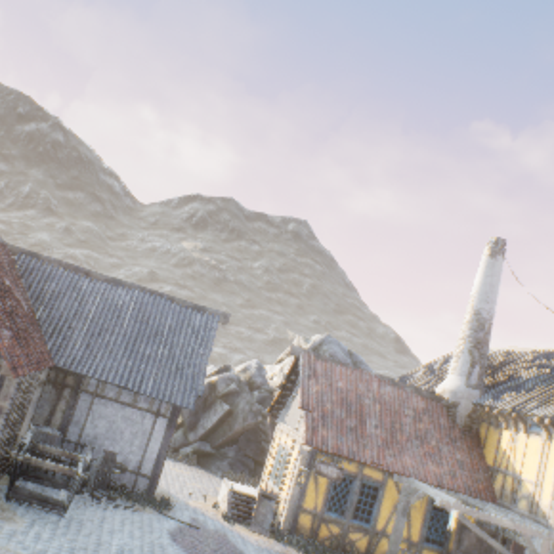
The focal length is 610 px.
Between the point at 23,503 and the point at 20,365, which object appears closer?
the point at 20,365

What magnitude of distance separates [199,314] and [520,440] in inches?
431

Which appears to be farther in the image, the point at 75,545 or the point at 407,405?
the point at 407,405

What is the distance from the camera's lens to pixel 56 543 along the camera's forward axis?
41.0 feet

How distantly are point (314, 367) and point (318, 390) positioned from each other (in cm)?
93

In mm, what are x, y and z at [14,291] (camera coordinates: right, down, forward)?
(-7284, 407, 16217)

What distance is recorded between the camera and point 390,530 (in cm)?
2025

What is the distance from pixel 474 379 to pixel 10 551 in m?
16.9

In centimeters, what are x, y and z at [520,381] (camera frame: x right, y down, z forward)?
(841, 362, 2286)

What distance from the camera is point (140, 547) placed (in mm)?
14100

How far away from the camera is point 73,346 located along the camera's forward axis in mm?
17881

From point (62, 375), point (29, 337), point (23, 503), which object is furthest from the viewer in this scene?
point (62, 375)

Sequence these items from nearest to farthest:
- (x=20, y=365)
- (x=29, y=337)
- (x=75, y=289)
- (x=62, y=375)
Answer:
(x=20, y=365), (x=29, y=337), (x=62, y=375), (x=75, y=289)

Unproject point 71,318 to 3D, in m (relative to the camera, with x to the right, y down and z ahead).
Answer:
(-6.46, 1.28, 18.55)

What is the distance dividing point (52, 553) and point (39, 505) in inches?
90.8

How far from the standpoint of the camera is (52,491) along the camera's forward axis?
15420 millimetres

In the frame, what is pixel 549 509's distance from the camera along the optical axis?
18489 mm

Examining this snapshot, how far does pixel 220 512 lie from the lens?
20058mm

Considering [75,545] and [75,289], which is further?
[75,289]

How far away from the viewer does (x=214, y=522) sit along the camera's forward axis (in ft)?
61.1

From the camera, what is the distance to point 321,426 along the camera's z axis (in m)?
20.2

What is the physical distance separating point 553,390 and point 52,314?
15952 millimetres

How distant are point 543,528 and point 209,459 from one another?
1402 centimetres
